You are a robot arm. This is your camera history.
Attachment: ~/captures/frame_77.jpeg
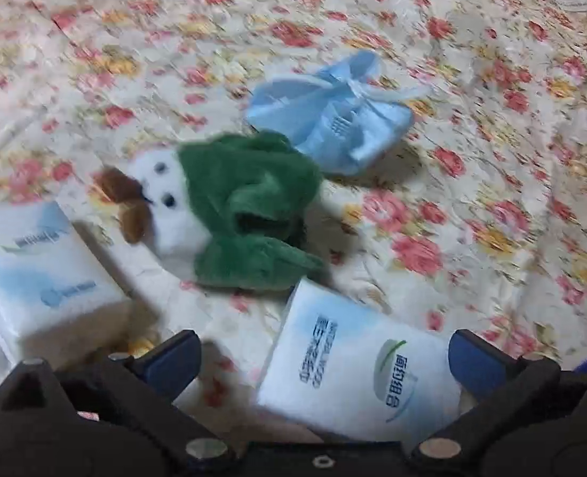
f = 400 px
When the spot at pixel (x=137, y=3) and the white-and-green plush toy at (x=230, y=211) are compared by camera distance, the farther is the spot at pixel (x=137, y=3).
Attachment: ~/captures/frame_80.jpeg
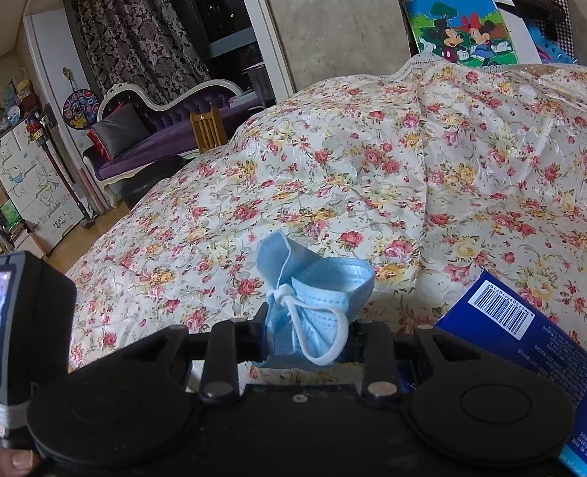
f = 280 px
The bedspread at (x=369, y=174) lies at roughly 15 inches from the camera.
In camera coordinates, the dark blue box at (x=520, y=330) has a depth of 4 inches.
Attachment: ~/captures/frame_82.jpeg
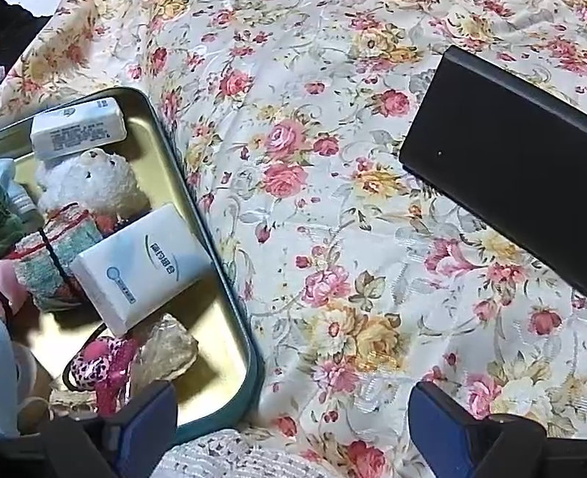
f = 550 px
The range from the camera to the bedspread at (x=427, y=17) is 16 inches.
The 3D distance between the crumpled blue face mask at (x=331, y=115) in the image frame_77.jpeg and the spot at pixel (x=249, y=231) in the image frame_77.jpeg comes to 3 inches.
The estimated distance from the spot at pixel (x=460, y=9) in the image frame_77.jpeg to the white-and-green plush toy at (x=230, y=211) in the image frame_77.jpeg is 14 inches.
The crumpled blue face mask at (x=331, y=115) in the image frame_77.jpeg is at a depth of 7 inches.
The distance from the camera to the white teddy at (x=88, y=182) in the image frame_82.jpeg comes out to 14 inches.
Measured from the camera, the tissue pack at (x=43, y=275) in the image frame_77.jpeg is 5 inches away.
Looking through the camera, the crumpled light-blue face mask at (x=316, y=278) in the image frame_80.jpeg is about 5 inches away.
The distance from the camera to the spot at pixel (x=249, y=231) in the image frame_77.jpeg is 6 inches.
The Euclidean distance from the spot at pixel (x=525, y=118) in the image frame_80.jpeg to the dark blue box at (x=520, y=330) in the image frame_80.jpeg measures 14 inches.
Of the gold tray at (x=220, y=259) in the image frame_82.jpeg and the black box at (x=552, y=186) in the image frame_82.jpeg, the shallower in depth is the black box.
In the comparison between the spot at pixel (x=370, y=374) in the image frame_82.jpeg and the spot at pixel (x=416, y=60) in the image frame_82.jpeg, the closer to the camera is the spot at pixel (x=370, y=374) in the image frame_82.jpeg.
